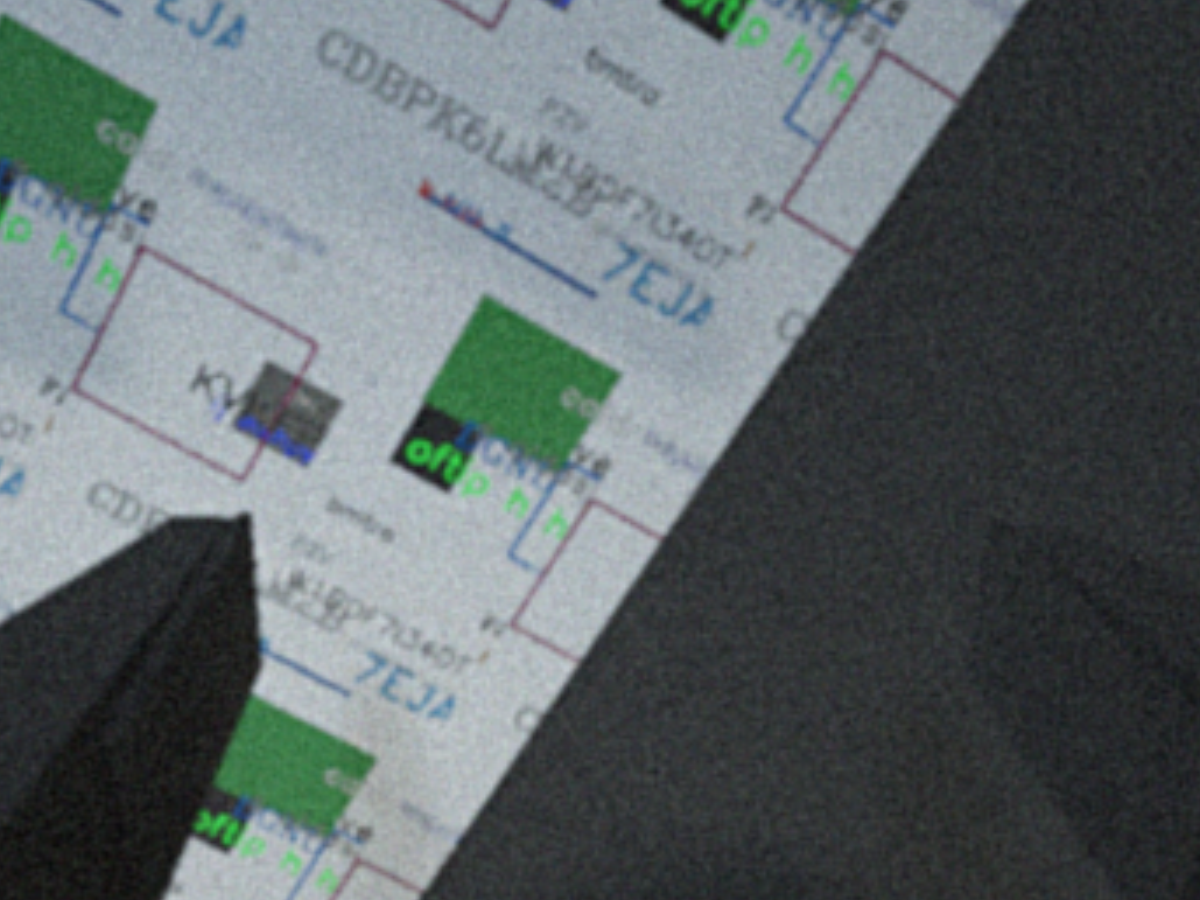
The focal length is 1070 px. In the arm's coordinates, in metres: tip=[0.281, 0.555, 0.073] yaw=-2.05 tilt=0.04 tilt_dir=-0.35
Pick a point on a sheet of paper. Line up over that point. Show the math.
Sheet of paper: pixel (166, 145)
Spot straight below the gripper: (592, 453)
Offset right in the picture ≈ -0.058 m
Offset up in the picture ≈ 0.042 m
Picture right, in the arm's axes = (cos(yaw), sin(yaw)) = (cos(-2.05), sin(-2.05)) = (-0.461, -0.887)
Picture up, in the arm's axes = (-sin(yaw), cos(yaw)) = (0.887, -0.461)
Move = offset right * picture right + offset up * picture up = -0.058 * (-0.461, -0.887) + 0.042 * (0.887, -0.461) = (0.064, 0.032) m
Goal = tip + move = (0.281, 0.555) + (0.064, 0.032) = (0.345, 0.587) m
Length of the move = sqrt(0.064^2 + 0.032^2) = 0.072 m
Lined up before the move (within 0.02 m)? 0.072 >= 0.02, so no
